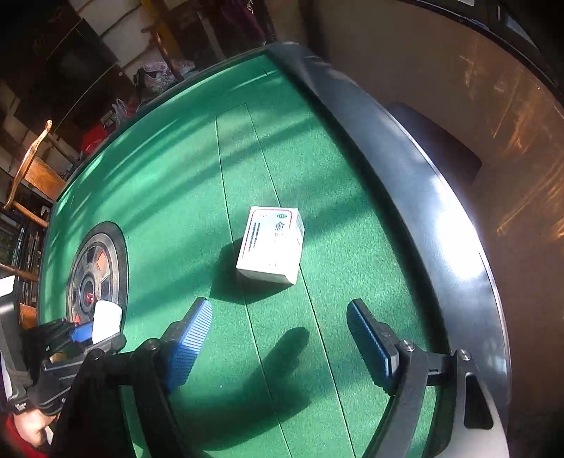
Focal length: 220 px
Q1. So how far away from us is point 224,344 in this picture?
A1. Close to 0.155 m.

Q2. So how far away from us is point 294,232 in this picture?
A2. Close to 0.140 m.

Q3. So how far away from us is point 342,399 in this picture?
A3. Close to 0.119 m.

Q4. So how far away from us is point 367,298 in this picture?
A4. Close to 0.140 m.

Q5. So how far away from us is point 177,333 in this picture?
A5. Close to 0.084 m.

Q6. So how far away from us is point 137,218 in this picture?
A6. Close to 0.235 m.

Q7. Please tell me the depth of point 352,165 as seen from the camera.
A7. 0.179 m from the camera.

